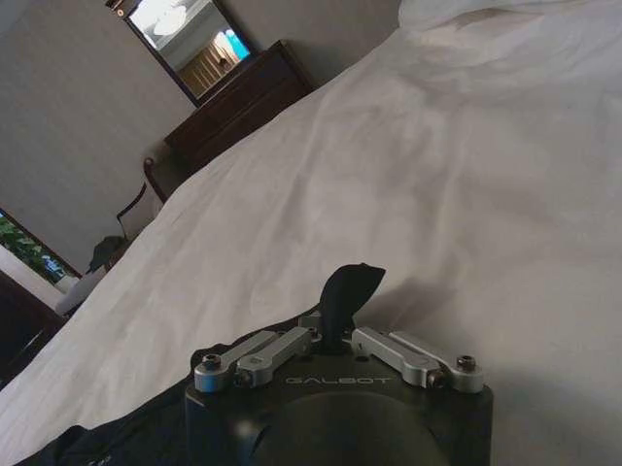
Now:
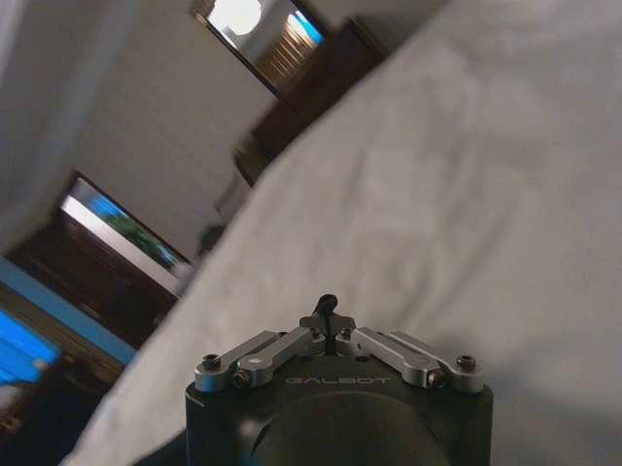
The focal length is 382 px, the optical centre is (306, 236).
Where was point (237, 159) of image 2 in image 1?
[147, 168]
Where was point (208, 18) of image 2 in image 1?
[130, 17]
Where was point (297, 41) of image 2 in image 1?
[223, 56]
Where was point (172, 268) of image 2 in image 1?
[58, 282]
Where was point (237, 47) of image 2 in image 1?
[158, 48]
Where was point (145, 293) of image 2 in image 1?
[20, 310]
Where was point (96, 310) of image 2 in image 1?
out of view
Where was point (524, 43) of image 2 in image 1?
[484, 84]
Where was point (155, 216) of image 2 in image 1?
[42, 222]
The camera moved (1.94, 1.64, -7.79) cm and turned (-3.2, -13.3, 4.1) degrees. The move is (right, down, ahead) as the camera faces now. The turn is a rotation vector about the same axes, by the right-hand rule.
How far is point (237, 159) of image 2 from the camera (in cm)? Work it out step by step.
Match in image 1: (147, 168)
Lens distortion: small
Corrected for the turn = (147, 168) rotated by (3.2, 13.3, -4.1) degrees = (238, 159)
Parallax in x = 238 - 237 = 1 px, too small to triangulate
Depth ~ 300.6 cm
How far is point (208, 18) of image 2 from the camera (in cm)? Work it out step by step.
Match in image 1: (130, 17)
Lens distortion: small
Corrected for the turn = (130, 17) rotated by (3.2, 13.3, -4.1) degrees = (210, 16)
Parallax in x = 210 - 208 = 2 px, too small to triangulate
Depth ~ 314.9 cm
